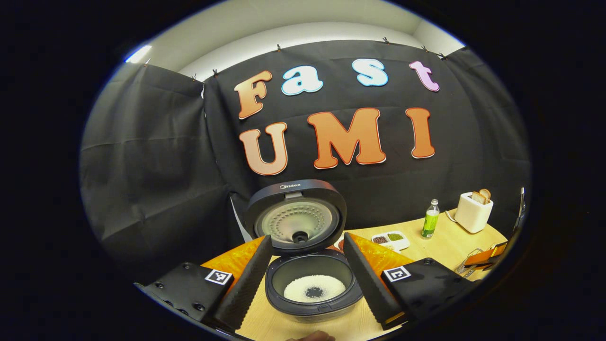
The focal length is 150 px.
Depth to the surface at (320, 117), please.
27.5 in
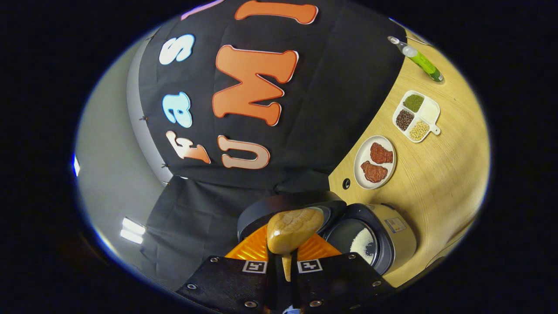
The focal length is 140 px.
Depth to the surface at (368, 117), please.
19.5 in
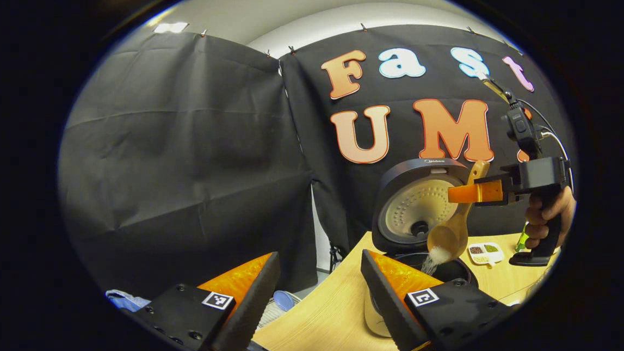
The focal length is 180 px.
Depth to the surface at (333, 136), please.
38.4 in
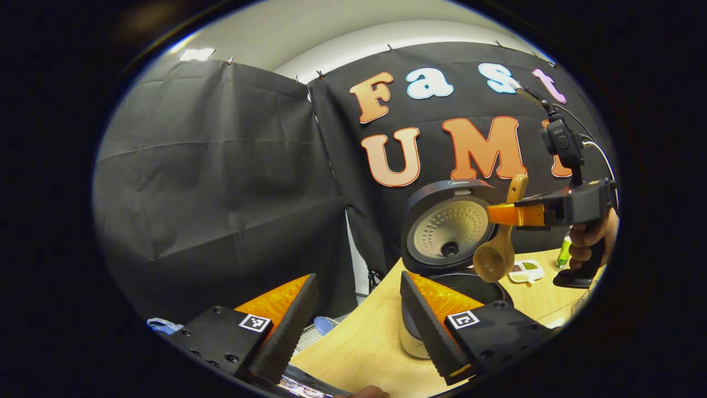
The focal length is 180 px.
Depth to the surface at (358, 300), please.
50.3 in
